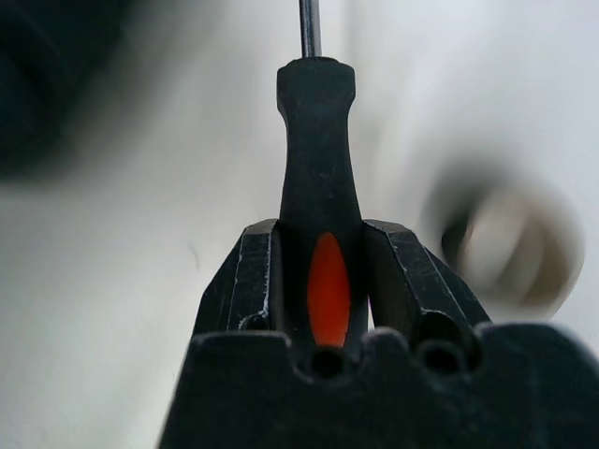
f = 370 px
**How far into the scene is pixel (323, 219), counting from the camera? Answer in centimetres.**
I'd estimate 9.2 cm.

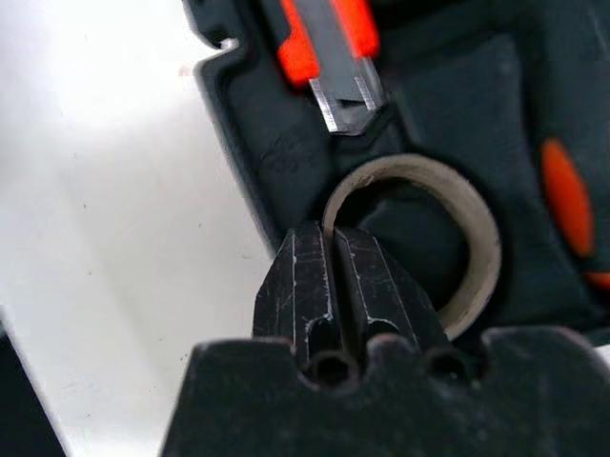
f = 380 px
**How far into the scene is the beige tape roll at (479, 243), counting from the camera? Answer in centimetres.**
I'd estimate 10.3 cm.

